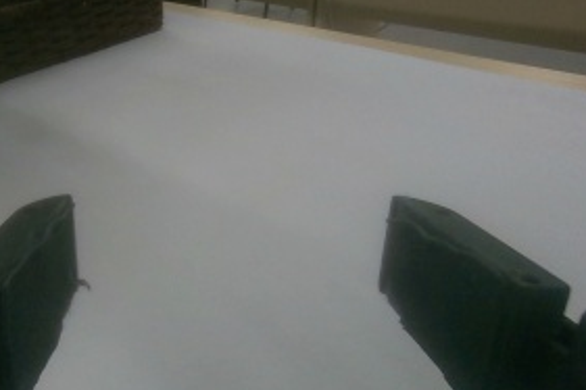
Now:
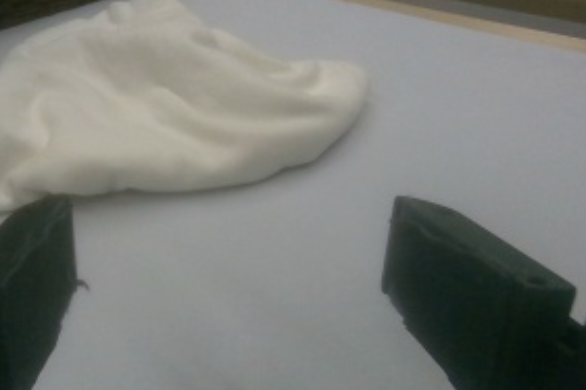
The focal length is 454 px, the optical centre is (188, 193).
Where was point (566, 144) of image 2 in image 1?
[554, 178]
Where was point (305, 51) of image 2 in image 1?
[306, 91]
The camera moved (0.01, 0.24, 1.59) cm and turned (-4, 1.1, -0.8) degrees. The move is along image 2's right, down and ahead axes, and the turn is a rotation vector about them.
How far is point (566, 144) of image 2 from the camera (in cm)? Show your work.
Match in image 1: (554, 178)
Lens distortion: small
Corrected for the turn = (554, 178) rotated by (4, -1.1, 0.8) degrees = (542, 152)
Disparity in x = 542 - 566 = -24 px
Pixels from centre = 542 - 188 = 354 px
Depth = (focal length * move right - pixels from centre * move ahead) / disparity = (454 * 0.01 - 354 * 1.59) / (-24) = (4.54 - 562.86) / (-24) = -558.32 / (-24) = 23.3 cm
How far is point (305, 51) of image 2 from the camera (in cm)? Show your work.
Match in image 1: (306, 91)
Lens distortion: small
Corrected for the turn = (306, 91) rotated by (4, -1.1, 0.8) degrees = (300, 59)
Disparity in y = 59 - 51 = 8 px, too small to triangulate
Depth by eye ≈ 34.6 cm
